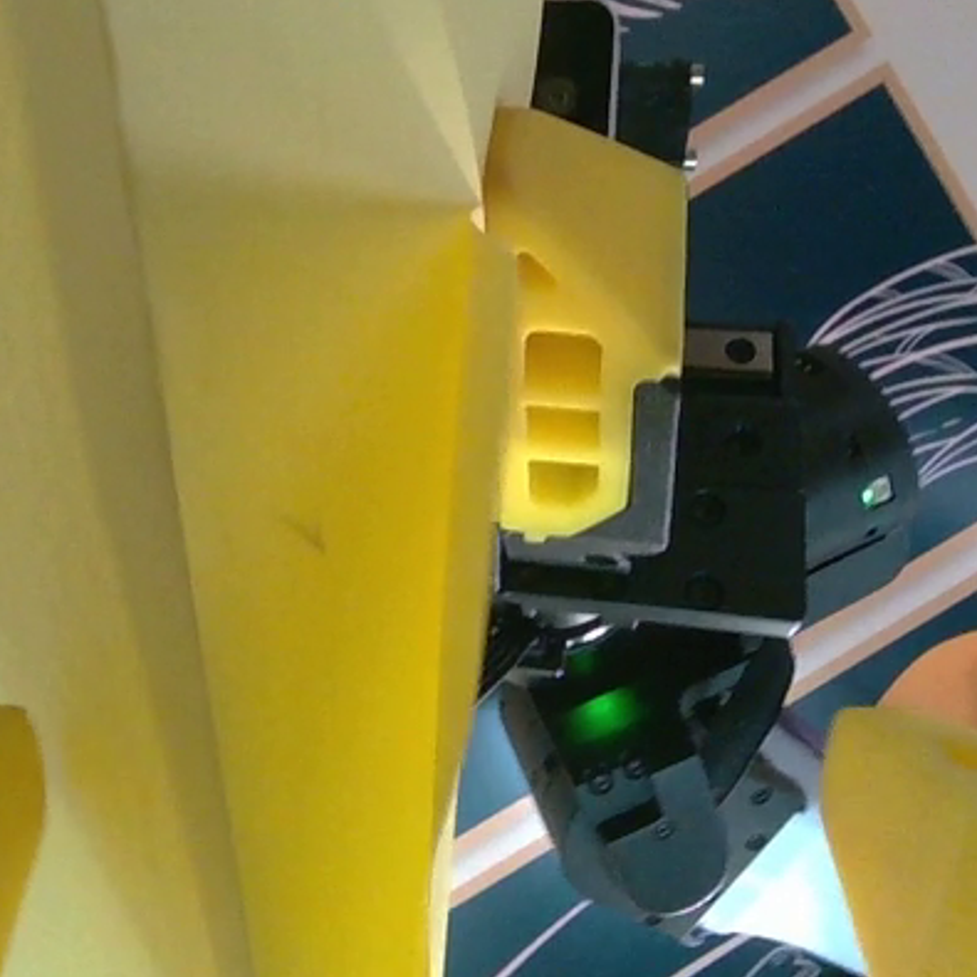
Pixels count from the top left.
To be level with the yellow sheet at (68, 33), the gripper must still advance 1.1 cm.
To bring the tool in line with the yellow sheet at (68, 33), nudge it left.
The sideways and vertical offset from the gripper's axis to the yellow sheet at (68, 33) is 2.8 cm left and 6.4 cm up.
